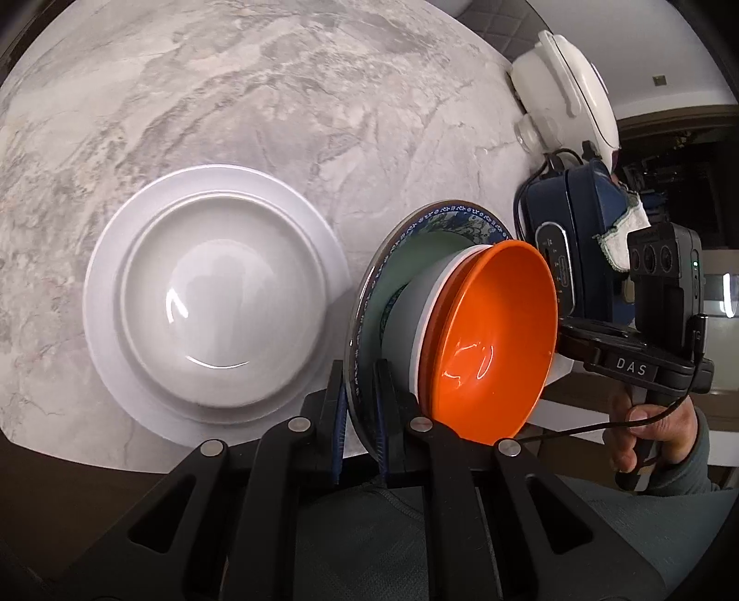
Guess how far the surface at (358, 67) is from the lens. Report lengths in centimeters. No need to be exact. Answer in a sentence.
The camera sees the surface at (358, 67) at a depth of 27 centimeters.

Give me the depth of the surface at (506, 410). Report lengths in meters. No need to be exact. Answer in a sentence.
From the lens, the surface at (506, 410) is about 0.14 meters away.

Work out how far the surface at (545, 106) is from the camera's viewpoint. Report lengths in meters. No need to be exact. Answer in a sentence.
Looking through the camera, the surface at (545, 106) is about 0.38 meters away.

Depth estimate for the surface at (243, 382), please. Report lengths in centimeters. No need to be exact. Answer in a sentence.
Relative to the camera, the surface at (243, 382) sits at a depth of 20 centimeters.

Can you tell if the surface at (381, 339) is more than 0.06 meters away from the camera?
yes

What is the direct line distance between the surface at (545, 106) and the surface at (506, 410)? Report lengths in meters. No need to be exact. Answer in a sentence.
As the crow flies, the surface at (545, 106) to the surface at (506, 410) is 0.58 meters.

